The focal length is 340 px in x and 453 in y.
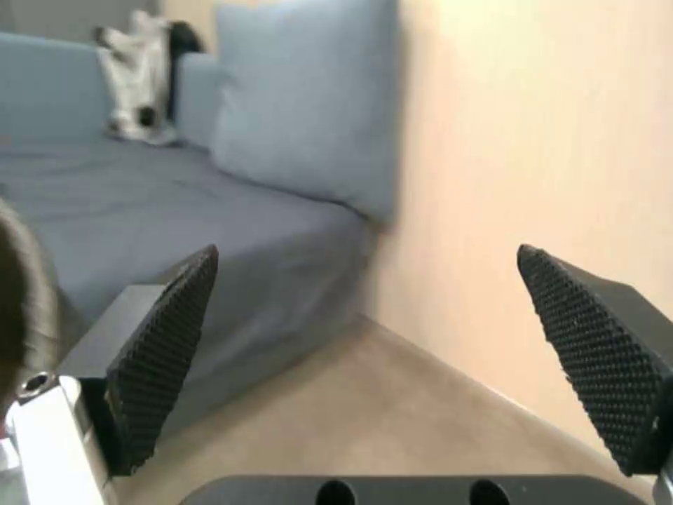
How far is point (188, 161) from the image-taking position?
4.050 ft

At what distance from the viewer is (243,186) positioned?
1.03 m

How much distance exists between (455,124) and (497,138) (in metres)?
0.10

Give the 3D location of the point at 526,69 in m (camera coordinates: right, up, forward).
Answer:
(0.395, 0.286, 0.711)

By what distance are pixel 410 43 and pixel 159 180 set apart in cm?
75.3

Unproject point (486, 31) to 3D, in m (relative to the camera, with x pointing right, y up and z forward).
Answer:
(0.329, 0.364, 0.751)

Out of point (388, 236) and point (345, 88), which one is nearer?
point (345, 88)

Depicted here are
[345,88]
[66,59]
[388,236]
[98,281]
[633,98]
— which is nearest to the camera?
[98,281]

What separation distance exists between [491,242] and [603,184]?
0.773ft

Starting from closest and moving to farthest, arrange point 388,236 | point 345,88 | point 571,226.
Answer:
point 571,226 → point 345,88 → point 388,236

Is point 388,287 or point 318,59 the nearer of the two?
point 318,59

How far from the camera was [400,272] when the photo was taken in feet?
3.38

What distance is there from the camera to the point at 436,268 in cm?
94.2

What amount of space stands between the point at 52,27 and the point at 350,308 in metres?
1.66

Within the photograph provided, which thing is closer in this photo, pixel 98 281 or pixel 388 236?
pixel 98 281

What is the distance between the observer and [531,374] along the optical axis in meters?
0.81

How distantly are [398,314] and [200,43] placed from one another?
49.24 inches

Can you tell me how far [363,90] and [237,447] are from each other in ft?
2.25

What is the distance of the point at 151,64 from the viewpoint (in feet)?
4.70

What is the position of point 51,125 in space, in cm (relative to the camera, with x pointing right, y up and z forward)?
(-121.9, 40.5, 145.6)

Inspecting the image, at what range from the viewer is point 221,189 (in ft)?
3.19

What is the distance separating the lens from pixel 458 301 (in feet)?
3.00

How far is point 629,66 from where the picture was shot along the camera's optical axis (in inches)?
23.67
